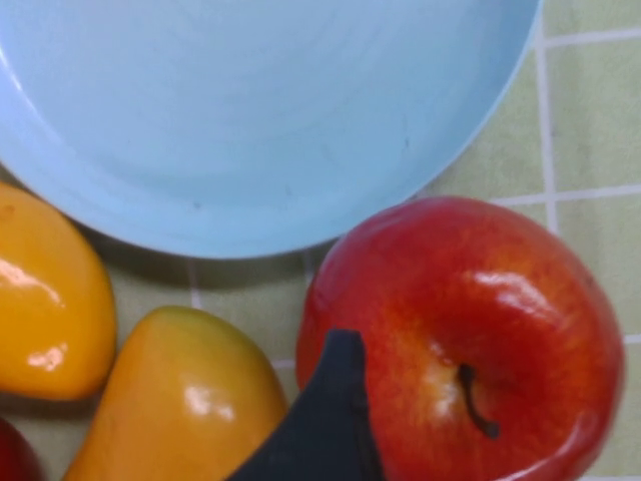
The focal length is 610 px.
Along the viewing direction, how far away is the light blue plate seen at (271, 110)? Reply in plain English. Looks like 20.1cm.
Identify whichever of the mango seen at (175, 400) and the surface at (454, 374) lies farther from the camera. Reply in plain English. the mango seen at (175, 400)
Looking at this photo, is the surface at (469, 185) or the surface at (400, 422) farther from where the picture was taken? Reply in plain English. The surface at (469, 185) is deeper.
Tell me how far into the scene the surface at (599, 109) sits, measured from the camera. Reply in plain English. 19.8cm.
